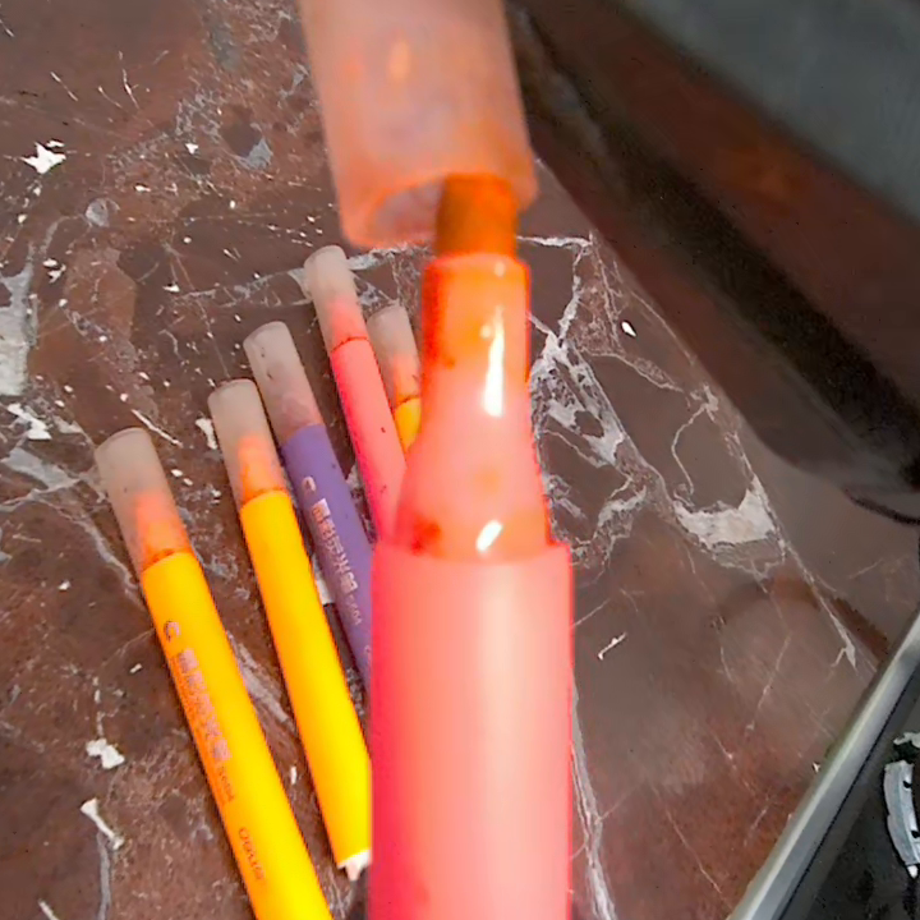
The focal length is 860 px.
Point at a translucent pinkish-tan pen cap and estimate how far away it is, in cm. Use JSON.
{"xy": [136, 487], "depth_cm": 22.8}
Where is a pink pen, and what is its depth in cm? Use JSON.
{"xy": [323, 275], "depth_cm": 30.0}
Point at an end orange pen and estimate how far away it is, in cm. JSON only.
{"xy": [272, 860], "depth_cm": 20.4}
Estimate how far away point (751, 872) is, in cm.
29.0
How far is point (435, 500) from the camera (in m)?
0.058
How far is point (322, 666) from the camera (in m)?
0.233
